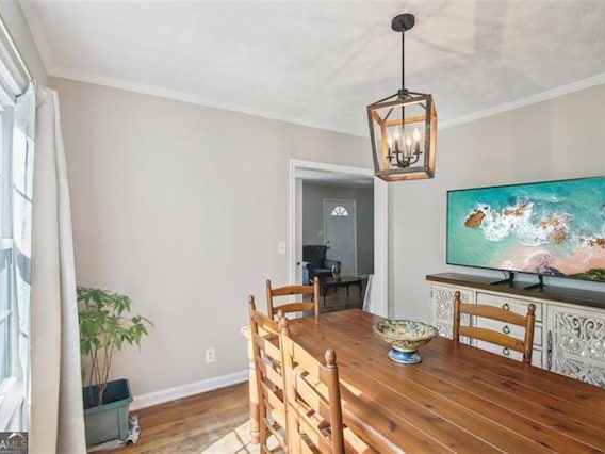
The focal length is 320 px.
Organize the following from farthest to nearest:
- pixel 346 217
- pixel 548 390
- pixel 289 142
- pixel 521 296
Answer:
pixel 346 217
pixel 289 142
pixel 521 296
pixel 548 390

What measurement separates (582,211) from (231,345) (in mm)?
2935

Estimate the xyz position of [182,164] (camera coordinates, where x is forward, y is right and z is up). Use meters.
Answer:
(2.65, -0.99, 0.51)

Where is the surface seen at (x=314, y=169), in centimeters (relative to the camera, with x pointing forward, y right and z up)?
(342, 13, 61)

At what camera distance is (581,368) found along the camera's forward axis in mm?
2130

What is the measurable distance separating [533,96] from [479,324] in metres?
1.96

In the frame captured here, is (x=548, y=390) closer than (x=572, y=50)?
Yes

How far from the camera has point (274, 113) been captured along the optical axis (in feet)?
10.0

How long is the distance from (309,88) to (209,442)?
2598 mm

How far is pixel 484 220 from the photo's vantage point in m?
2.90

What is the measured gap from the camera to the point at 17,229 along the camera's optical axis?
1.54m

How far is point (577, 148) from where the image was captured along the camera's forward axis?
2489 millimetres

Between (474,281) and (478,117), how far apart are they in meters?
1.58

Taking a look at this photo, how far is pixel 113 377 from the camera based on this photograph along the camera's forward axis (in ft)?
7.80

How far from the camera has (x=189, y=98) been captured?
2.67 metres

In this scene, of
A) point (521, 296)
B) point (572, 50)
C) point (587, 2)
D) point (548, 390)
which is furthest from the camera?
point (521, 296)

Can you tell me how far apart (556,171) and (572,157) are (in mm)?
139

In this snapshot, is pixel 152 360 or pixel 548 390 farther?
pixel 152 360

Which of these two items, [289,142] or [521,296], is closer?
[521,296]

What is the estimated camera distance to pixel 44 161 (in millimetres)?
1726

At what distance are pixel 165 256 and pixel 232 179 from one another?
864 millimetres

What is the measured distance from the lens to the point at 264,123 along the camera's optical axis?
3056 millimetres

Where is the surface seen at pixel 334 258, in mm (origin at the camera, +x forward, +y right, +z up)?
(8250, 829, -804)
